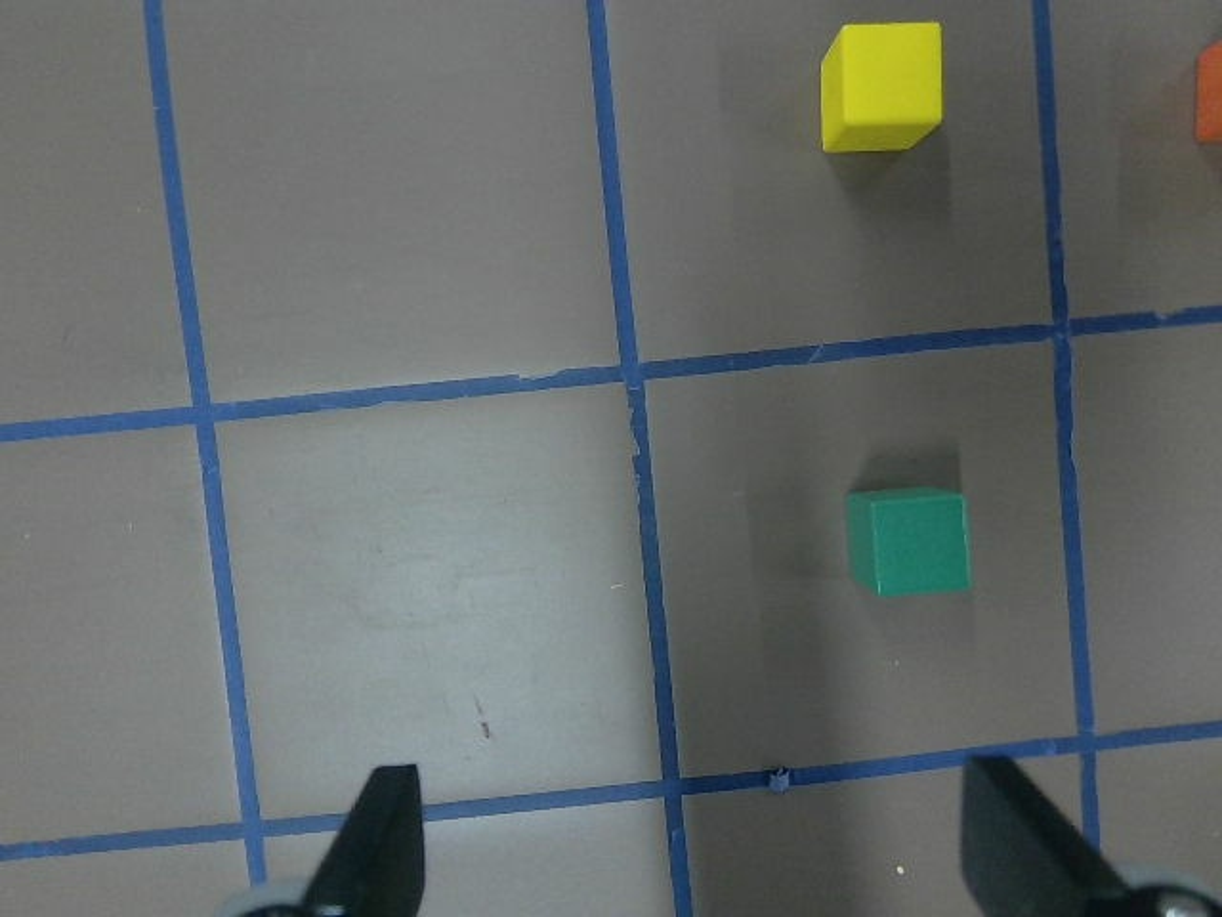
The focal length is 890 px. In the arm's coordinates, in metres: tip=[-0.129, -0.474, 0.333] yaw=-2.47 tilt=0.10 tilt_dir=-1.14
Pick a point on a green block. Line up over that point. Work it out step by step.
Green block: pixel (905, 533)
Where the gripper would land: (629, 556)
Offset right in the image ≈ 0.139 m
Offset up in the image ≈ 0.014 m
Image right, in the arm's axes = (cos(yaw), sin(yaw)) = (cos(-2.47), sin(-2.47)) = (-0.783, -0.622)
Image up, in the arm's axes = (-sin(yaw), cos(yaw)) = (0.622, -0.783)
Move = offset right × image right + offset up × image up = 0.139 × (-0.783, -0.622) + 0.014 × (0.622, -0.783) = (-0.100, -0.097) m
Goal = tip + move = (-0.129, -0.474) + (-0.100, -0.097) = (-0.229, -0.571) m
Length of the move = √((-0.100)² + (-0.097)²) = 0.139 m
Lined up before the move (within 0.02 m)? 0.139 ≥ 0.02, so no
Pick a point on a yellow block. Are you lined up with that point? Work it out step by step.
Yellow block: pixel (881, 75)
Where the gripper would land: (629, 556)
Offset right in the image ≈ 0.127 m
Offset up in the image ≈ 0.240 m
Image right, in the arm's axes = (cos(yaw), sin(yaw)) = (cos(-2.47), sin(-2.47)) = (-0.783, -0.622)
Image up, in the arm's axes = (-sin(yaw), cos(yaw)) = (0.622, -0.783)
Move = offset right × image right + offset up × image up = 0.127 × (-0.783, -0.622) + 0.240 × (0.622, -0.783) = (0.050, -0.267) m
Goal = tip + move = (-0.129, -0.474) + (0.050, -0.267) = (-0.079, -0.741) m
Length of the move = √(0.050² + (-0.267)²) = 0.272 m
Lined up (within 0.02 m)? 0.272 ≥ 0.02, so no
